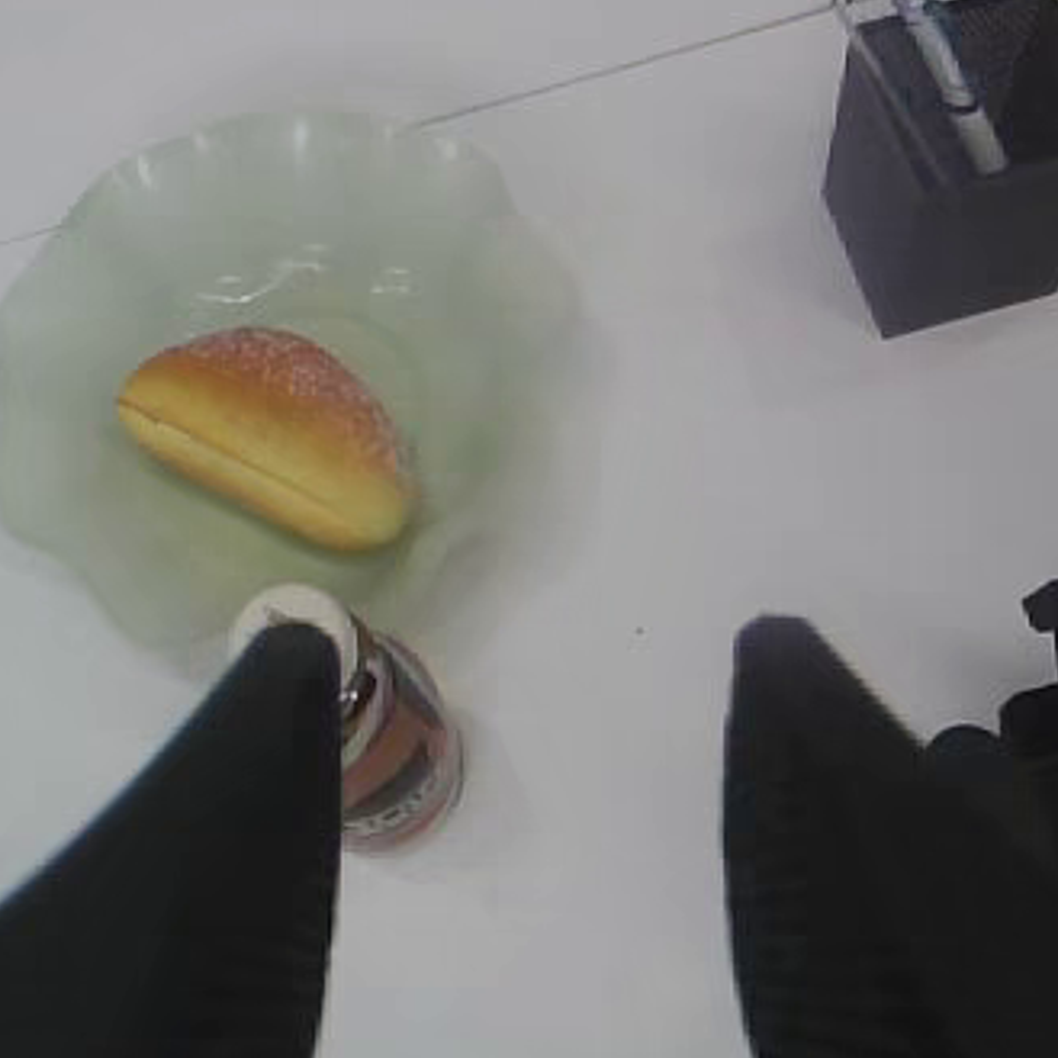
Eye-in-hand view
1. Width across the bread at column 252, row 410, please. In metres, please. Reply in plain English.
The real width of the bread at column 252, row 410 is roughly 0.061 m.
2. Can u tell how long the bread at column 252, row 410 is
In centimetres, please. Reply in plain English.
Tip to tip, the bread at column 252, row 410 measures about 10.7 cm.
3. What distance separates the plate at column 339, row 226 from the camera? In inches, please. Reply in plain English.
Measured from the camera, the plate at column 339, row 226 is 24.8 in away.
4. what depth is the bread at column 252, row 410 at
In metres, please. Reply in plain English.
The camera is separated from the bread at column 252, row 410 by 0.550 m.
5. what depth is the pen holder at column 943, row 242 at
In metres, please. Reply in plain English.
Relative to the camera, the pen holder at column 943, row 242 sits at a depth of 0.548 m.
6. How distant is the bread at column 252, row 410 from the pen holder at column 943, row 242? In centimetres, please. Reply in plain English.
The segment joining the pen holder at column 943, row 242 and the bread at column 252, row 410 has a length of 24.7 cm.
